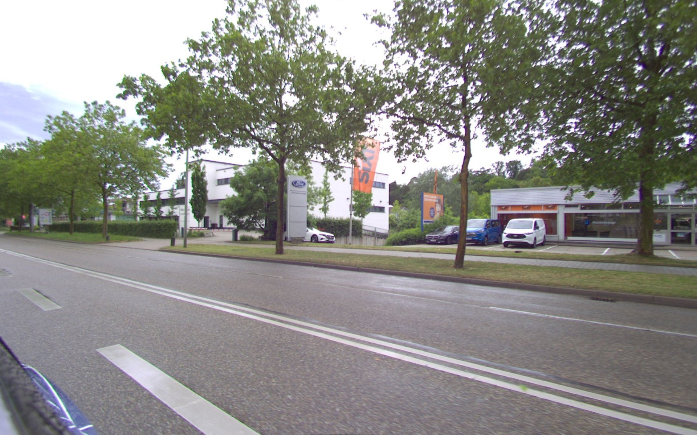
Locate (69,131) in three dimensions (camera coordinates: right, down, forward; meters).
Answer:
(-23.90, -7.24, 31.67)

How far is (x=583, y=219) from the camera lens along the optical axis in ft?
108

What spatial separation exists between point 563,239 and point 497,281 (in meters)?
21.8

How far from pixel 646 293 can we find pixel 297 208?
20.4 metres

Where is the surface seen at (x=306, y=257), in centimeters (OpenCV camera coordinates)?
(-169, 184, 1675)

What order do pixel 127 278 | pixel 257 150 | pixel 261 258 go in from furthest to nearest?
pixel 257 150, pixel 261 258, pixel 127 278

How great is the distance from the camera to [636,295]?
317 inches

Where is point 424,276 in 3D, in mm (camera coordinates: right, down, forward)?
(2536, 1820, 11217)

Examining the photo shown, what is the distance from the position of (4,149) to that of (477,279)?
6625cm

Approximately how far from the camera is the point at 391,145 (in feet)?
49.3

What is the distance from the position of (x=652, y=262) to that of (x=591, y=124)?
6127mm

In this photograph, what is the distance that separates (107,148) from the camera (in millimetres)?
31376

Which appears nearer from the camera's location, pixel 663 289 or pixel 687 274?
pixel 663 289

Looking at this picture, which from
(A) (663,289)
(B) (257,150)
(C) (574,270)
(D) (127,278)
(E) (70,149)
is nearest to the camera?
(A) (663,289)

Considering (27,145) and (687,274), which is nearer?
(687,274)

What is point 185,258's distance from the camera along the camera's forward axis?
60.2 ft

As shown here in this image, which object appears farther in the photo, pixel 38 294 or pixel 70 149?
pixel 70 149

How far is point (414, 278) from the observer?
11.4 meters

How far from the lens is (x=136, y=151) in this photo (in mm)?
33814

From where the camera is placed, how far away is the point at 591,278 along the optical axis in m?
9.98

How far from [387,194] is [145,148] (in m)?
37.2

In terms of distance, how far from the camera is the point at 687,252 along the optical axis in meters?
21.8

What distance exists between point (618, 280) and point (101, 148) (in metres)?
35.4
